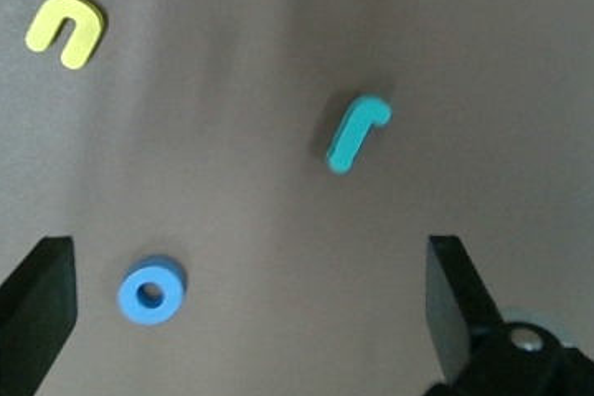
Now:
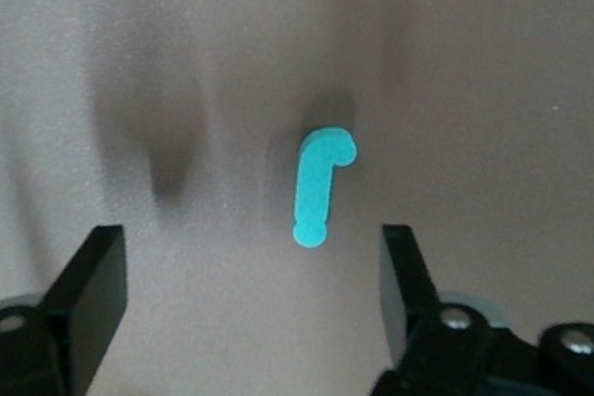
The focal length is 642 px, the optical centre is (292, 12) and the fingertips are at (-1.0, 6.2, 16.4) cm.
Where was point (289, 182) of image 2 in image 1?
[336, 124]
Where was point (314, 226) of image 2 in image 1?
[344, 158]
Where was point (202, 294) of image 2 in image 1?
[245, 189]
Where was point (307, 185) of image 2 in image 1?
[349, 130]
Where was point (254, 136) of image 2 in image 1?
[321, 86]
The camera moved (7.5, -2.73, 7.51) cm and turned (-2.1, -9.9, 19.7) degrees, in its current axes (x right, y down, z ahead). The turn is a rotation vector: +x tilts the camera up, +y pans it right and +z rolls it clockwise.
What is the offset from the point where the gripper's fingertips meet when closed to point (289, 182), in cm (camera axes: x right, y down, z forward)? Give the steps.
Same point in image 1: (336, 124)
Lens distortion: small
Corrected for the turn = (336, 124) rotated by (2.1, 9.9, -19.7) degrees = (480, 62)
Shift in x = 480 - 289 = 191 px
Pixels from centre = 480 - 292 = 188 px
Depth = (focal length × move right - pixels from centre × move ahead) / shift = (642 × 7.5 - 188 × 7.51) / 191 = (4815 - 1411.88) / 191 = 3403.12 / 191 = 17.8 cm
Right of the camera = (x - centre x) × depth / focal length = (289 - 292) × 17.8 / 642 = -0.1 cm
Down from the camera = (y - centre y) × depth / focal length = (182 - 12) × 17.8 / 642 = 4.7 cm
From the fingertips = (right, down, depth) - fingertips = (-0.1, 4.7, 17.8) - (-1.0, 6.2, 16.4) = (0.9, -1.5, 1.4) cm
Would the fingertips close on that exact spot? no
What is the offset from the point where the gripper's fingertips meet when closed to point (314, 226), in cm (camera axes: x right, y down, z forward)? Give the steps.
Same point in image 1: (344, 158)
Lens distortion: small
Corrected for the turn = (344, 158) rotated by (2.1, 9.9, -19.7) degrees = (500, 93)
Shift in x = 500 - 314 = 186 px
Pixels from centre = 500 - 292 = 208 px
Depth = (focal length × move right - pixels from centre × move ahead) / shift = (642 × 7.5 - 208 × 7.51) / 186 = (4815 - 1562.08) / 186 = 3252.92 / 186 = 17.5 cm
Right of the camera = (x - centre x) × depth / focal length = (314 - 292) × 17.5 / 642 = 0.6 cm
Down from the camera = (y - centre y) × depth / focal length = (226 - 12) × 17.5 / 642 = 5.8 cm
From the fingertips = (right, down, depth) - fingertips = (0.6, 5.8, 17.5) - (-1.0, 6.2, 16.4) = (1.6, -0.4, 1.1) cm
Would the fingertips close on that exact spot? maybe
